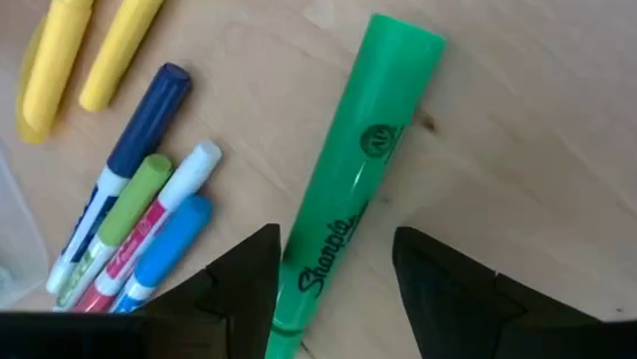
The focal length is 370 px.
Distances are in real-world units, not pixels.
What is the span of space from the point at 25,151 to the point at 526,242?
20.1cm

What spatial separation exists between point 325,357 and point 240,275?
8.1 centimetres

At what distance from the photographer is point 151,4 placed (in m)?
0.11

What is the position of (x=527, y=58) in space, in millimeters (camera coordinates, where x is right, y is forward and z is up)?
(49, 89, 29)

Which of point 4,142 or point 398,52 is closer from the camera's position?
point 398,52

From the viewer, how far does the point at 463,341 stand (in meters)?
0.07

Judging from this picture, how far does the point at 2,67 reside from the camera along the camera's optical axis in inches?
6.07

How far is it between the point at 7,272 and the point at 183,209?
0.457 feet

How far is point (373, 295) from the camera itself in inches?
4.78

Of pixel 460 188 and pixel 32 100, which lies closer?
pixel 460 188

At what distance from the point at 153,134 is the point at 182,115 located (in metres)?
0.01

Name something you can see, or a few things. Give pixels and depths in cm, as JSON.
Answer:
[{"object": "green marker", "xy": [355, 185], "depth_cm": 9.4}]

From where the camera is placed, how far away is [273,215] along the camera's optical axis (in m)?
0.12

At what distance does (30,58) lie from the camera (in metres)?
0.14

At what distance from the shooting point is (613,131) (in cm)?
8.7

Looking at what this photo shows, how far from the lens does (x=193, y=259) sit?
0.472 ft

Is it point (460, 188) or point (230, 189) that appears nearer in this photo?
point (460, 188)

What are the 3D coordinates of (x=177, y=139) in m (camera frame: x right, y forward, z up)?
(-0.050, 0.129, 0.014)
